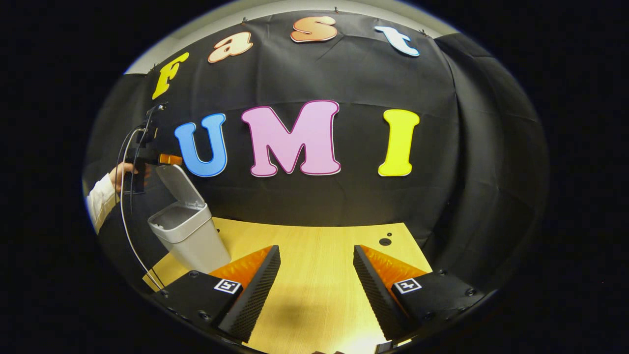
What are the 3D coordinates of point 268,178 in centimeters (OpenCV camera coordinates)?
(-21.8, -1.3, 70.5)

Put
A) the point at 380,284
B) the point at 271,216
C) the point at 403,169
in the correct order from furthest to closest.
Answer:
the point at 271,216
the point at 403,169
the point at 380,284

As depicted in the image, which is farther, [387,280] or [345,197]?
[345,197]

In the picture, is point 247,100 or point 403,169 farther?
point 403,169

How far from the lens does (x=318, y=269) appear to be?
1.726 feet

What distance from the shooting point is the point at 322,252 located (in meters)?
0.624

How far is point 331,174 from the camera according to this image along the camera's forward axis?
0.694 m

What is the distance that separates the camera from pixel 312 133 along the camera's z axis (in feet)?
2.030

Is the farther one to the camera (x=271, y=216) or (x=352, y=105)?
(x=271, y=216)

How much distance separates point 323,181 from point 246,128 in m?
0.441

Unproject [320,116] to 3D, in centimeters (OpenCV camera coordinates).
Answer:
(2.0, -29.5, 58.9)

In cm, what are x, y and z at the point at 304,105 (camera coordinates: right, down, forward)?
(-4.2, -34.5, 57.0)

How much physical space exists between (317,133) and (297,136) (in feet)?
0.285

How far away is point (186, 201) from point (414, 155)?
3.371ft

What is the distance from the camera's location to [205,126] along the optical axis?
0.547 m

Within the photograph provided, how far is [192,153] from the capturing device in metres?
0.584

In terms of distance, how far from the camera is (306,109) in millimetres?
576

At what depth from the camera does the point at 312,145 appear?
0.640m

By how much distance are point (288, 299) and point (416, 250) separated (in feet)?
2.063

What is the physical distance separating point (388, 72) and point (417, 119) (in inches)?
11.23

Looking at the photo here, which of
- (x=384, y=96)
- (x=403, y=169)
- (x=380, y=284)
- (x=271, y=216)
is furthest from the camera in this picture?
(x=271, y=216)

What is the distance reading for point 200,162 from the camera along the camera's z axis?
61.2 cm

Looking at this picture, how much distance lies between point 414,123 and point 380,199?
0.459 metres
